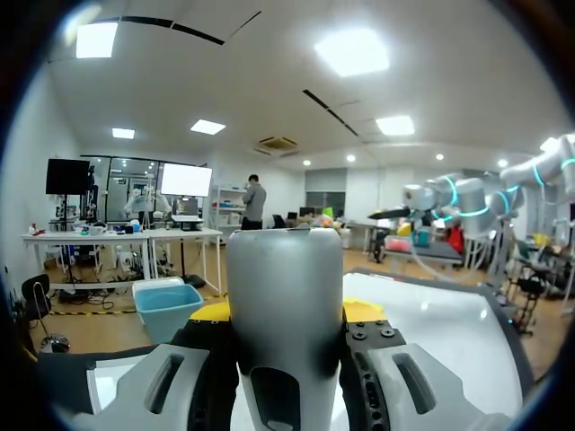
depth at pixel (395, 300): 0.482 m
spatial distance pixel (323, 200) to the probe at (288, 305): 6.081 m
point-to-point distance pixel (324, 223)–pixel (375, 232): 3.024 m
the probe at (288, 305) depth: 0.067 m
pixel (424, 340) distance from viewpoint: 0.270 m
pixel (324, 223) depth value: 2.396 m
direct distance pixel (284, 324)–pixel (424, 340): 0.406 m
pixel (395, 300) / pixel (313, 350) distance: 0.547 m
